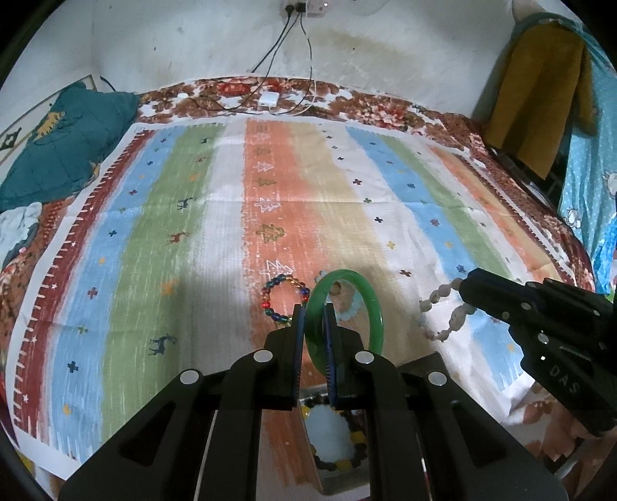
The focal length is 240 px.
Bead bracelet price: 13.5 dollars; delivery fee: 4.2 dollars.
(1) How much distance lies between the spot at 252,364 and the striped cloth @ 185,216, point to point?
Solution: 0.337 metres.
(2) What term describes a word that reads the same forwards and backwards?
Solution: Such a word is called a palindrome.
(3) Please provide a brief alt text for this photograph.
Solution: Robot gripper with bracelets above a bed
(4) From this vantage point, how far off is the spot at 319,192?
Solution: 0.437 metres.
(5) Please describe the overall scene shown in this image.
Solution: A black gripper is positioned over a bed covered with a multicoloured cloth, on which several beaded bracelets are visible. A teal cushion lies to the left, brown fabric hangs to the right, and cables run down a pale wall at the back.
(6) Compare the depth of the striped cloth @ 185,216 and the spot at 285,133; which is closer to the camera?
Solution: The striped cloth @ 185,216.
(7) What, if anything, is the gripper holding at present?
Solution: The gripper is holding a green ring-shaped bangle between its black fingers.
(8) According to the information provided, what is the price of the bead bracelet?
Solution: The bead bracelet is priced at 13.5 dollars.
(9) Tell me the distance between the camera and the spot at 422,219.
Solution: 0.441 metres.
